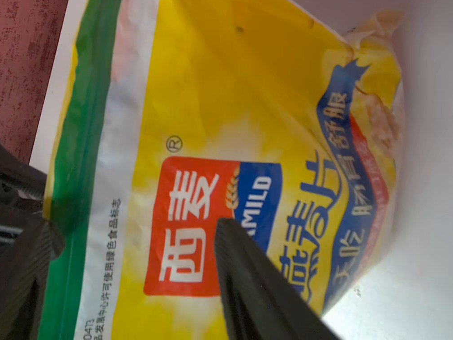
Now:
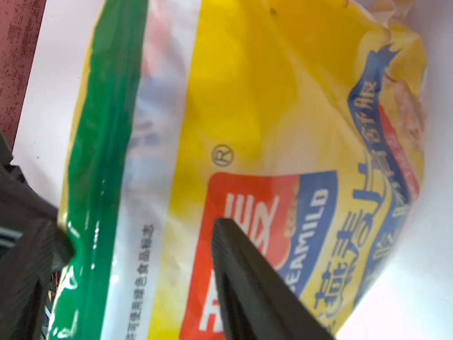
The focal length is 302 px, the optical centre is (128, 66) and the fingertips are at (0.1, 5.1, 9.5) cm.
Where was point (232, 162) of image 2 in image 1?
[181, 149]
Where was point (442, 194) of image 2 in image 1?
[426, 204]
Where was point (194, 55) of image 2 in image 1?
[151, 65]
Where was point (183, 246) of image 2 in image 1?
[143, 212]
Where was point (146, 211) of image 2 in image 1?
[112, 187]
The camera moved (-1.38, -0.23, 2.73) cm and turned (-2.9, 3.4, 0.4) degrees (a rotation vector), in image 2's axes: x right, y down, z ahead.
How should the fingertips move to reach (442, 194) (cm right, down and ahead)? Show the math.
Same point in image 1: (426, 204)
Lens distortion: small
Corrected for the turn = (426, 204) rotated by (2.9, -3.4, -0.4) degrees = (388, 177)
Disparity in x = 388 - 442 = -54 px
Pixels from centre = 388 - 128 = 260 px
Depth = (focal length · move right - pixels from centre · move ahead) / disparity = (302 · (-1.38) - 260 · 2.73) / (-54) = (-416.76 - 709.8) / (-54) = -1126.56 / (-54) = 20.9 cm
Right of the camera ≈ 21.8 cm
Down from the camera ≈ 8.3 cm
Offset = (right, down, depth) - fingertips = (21.8, 8.3, 20.9) - (0.1, 5.1, 9.5) = (21.7, 3.2, 11.4) cm
Between the fingers? no
